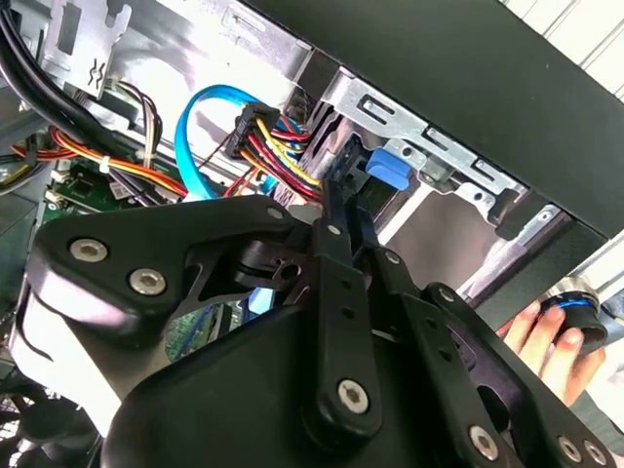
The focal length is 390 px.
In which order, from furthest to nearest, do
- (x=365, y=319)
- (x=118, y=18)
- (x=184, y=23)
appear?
(x=184, y=23) → (x=118, y=18) → (x=365, y=319)

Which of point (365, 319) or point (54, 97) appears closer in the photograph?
point (365, 319)

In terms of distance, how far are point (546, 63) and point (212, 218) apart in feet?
0.344

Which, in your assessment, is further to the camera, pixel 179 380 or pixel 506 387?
pixel 506 387

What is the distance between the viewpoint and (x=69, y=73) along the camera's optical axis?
22.1cm

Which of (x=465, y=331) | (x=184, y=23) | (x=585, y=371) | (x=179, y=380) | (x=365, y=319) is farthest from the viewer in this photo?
(x=585, y=371)

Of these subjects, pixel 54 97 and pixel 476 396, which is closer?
pixel 476 396

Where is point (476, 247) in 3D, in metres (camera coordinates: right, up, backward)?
(0.076, -0.007, -0.177)

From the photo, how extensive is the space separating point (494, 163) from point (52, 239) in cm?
12.6

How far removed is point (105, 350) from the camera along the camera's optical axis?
6.7 cm

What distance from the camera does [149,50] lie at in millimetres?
267

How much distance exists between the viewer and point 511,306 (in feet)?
0.535

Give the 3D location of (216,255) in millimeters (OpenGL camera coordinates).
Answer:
(-24, -6, -97)

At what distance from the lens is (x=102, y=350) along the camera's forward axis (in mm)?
67

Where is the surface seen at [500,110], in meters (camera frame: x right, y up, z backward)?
(0.059, 0.038, -0.119)

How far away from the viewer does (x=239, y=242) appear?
0.335ft

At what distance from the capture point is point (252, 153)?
0.153m

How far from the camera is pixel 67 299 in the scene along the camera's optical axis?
2.62 inches

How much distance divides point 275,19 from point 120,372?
0.313 feet

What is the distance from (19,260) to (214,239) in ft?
1.153

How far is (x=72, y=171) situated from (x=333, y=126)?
8.92 inches

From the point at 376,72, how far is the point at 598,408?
3.135ft

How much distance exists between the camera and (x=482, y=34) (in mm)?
107
